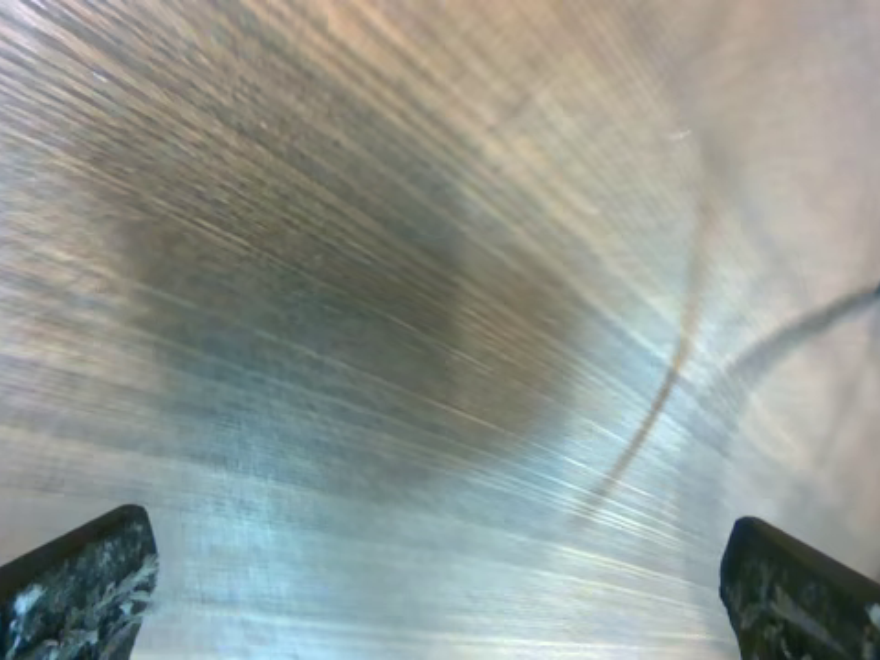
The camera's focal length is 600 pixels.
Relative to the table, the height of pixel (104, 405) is 0.0 centimeters.
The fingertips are 5.5 centimeters off the table.
